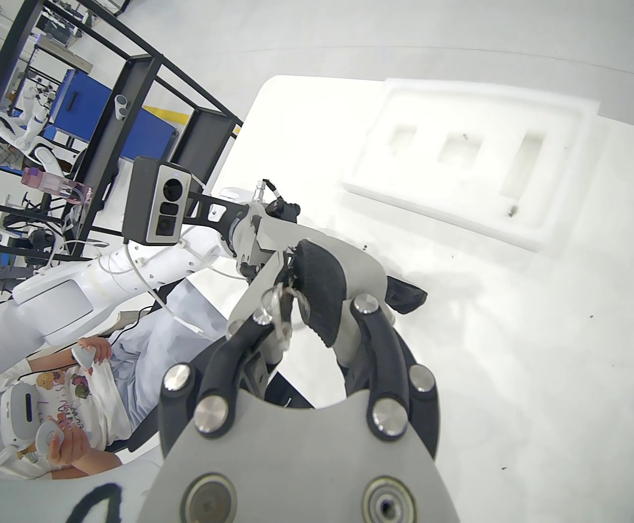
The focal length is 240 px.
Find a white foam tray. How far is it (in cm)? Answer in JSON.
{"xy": [485, 158], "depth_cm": 31.9}
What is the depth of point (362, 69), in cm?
118.5
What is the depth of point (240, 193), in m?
0.34
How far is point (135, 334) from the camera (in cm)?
72.0
